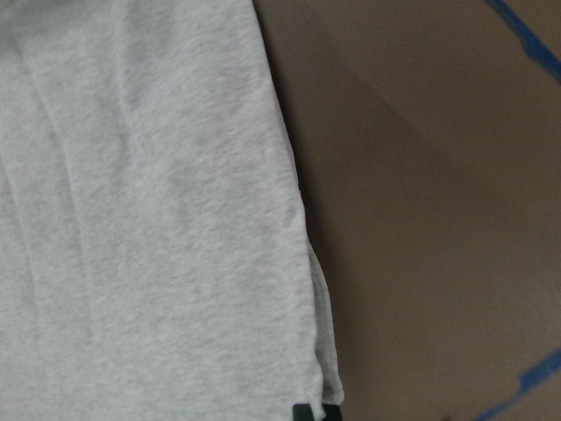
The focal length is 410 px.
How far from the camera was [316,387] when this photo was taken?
19.1 cm

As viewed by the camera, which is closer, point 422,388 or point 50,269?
point 422,388

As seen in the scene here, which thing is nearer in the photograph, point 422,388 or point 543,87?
point 543,87

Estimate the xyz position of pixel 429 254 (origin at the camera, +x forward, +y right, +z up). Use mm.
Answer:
(227, 83, -25)

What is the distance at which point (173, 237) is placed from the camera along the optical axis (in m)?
0.241

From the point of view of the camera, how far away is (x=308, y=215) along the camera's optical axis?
23.3 centimetres

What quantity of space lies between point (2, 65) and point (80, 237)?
11.5 centimetres

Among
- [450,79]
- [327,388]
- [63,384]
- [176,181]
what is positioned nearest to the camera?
[327,388]

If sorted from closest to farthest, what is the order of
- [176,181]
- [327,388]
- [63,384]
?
[327,388] < [176,181] < [63,384]

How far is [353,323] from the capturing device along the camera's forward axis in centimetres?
23.5

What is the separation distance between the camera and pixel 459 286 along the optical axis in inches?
8.91

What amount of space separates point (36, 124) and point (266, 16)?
0.155 meters

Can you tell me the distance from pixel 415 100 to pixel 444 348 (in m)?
0.140

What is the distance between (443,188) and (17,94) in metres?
0.260

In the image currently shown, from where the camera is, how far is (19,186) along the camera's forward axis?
253mm

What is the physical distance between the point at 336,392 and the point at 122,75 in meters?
0.209

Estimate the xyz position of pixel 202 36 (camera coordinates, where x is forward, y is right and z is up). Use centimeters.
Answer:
(23.2, -4.5, 9.9)

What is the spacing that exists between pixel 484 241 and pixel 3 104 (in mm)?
296

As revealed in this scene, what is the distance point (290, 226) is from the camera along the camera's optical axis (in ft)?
0.728

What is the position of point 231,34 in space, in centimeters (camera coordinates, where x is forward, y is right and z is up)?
(22.9, -2.8, 9.9)

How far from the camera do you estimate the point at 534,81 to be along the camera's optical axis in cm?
21.1

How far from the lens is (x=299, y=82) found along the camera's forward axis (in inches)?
8.92

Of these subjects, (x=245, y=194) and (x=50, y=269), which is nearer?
(x=245, y=194)
